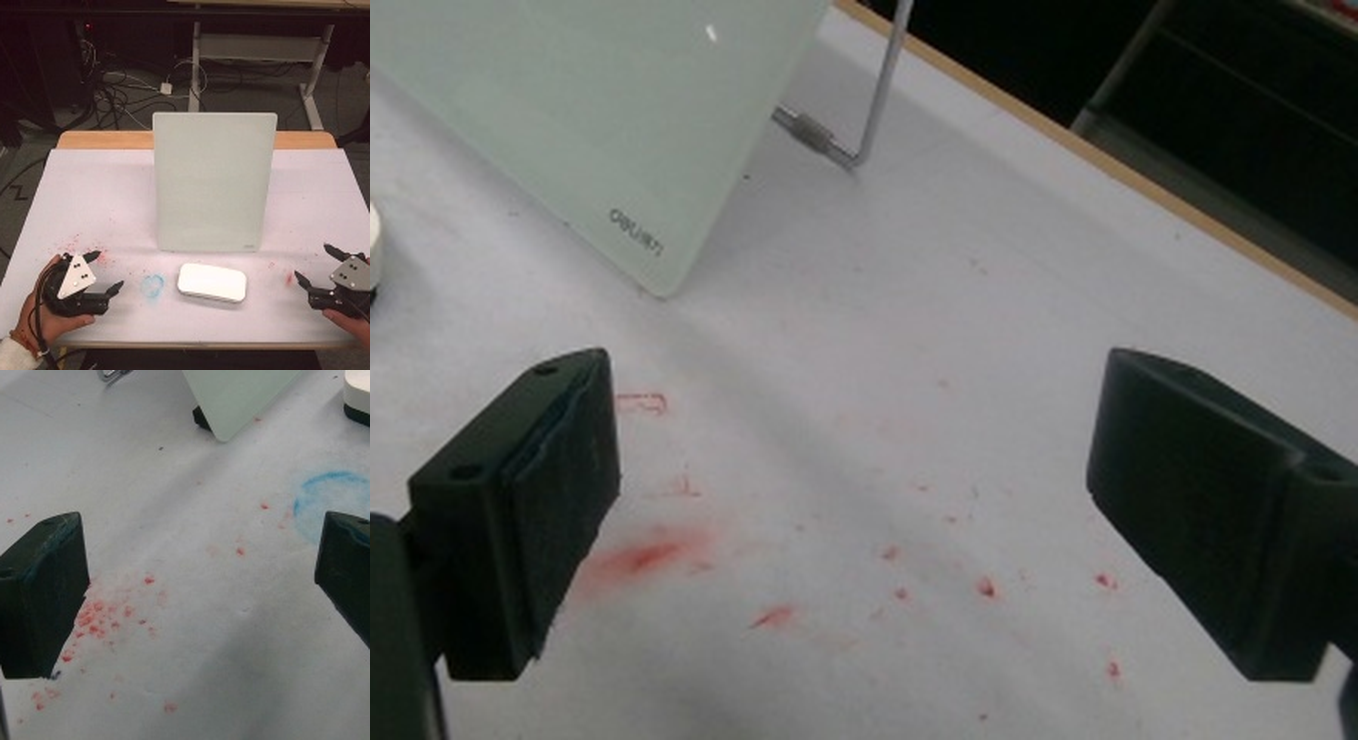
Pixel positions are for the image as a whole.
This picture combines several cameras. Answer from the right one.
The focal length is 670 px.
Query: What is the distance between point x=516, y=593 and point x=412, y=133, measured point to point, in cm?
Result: 21.1 cm
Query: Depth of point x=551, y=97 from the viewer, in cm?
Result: 20.1 cm
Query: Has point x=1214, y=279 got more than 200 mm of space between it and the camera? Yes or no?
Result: yes
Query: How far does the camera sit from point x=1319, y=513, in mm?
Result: 73 mm
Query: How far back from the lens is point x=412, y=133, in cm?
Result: 21.1 cm
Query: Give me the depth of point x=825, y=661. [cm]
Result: 14.9 cm
